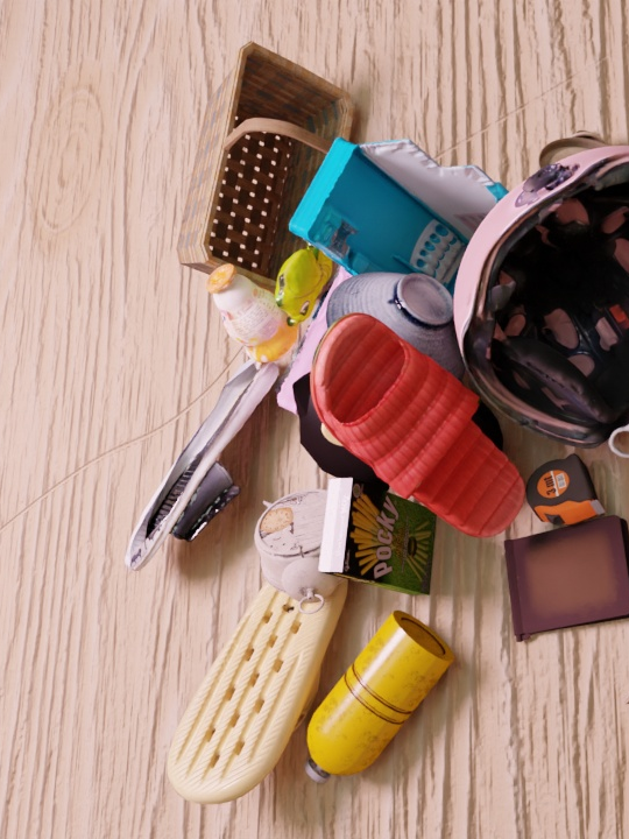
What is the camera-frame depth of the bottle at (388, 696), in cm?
96.5
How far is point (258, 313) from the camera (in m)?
1.051
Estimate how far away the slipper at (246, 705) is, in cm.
102.2
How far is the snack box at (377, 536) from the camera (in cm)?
95.5
